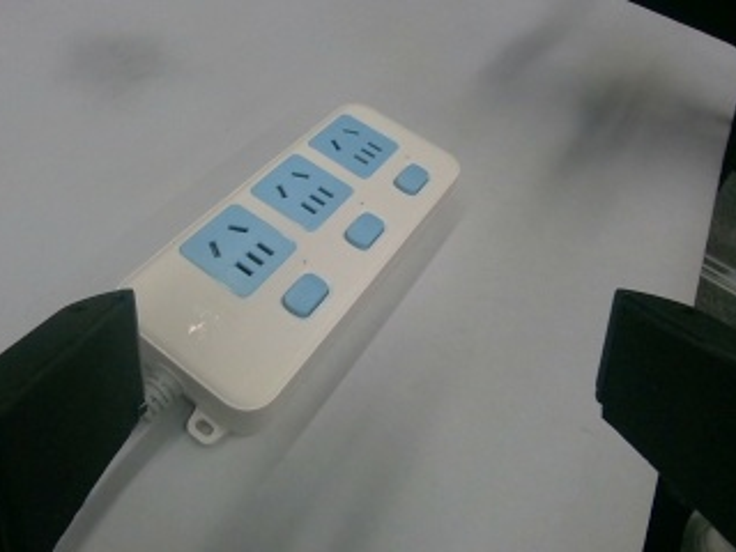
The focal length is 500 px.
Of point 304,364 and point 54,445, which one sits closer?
point 54,445

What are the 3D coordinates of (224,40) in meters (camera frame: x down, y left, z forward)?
(-0.153, 0.094, 0.316)

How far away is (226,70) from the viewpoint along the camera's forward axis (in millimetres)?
300

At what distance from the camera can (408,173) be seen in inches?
9.28

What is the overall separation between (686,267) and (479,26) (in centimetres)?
23.5

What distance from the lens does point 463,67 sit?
35.7cm

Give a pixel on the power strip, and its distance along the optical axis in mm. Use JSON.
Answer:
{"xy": [297, 247], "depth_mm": 199}

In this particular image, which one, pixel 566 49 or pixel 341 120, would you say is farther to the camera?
pixel 566 49

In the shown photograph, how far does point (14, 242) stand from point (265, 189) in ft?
0.366

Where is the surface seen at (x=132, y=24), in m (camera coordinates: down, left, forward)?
(-0.161, 0.151, 0.306)

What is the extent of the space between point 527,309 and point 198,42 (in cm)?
25.5

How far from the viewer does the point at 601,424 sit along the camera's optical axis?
8.62 inches

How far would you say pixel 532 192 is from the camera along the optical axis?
297 millimetres

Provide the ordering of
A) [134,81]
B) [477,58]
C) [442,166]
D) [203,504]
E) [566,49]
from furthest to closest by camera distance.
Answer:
[566,49] > [477,58] > [134,81] > [442,166] > [203,504]

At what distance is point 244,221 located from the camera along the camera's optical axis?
7.91 inches

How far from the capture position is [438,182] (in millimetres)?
240

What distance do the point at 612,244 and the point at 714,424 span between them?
23.3cm

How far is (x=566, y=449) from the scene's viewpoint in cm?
20.9
